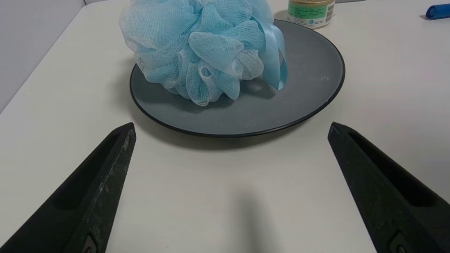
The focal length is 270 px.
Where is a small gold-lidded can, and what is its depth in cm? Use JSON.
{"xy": [311, 0], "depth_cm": 34.7}
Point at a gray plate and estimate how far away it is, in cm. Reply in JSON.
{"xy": [268, 109], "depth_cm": 25.3}
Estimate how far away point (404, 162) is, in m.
0.205
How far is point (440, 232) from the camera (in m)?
0.066
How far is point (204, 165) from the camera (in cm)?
22.7
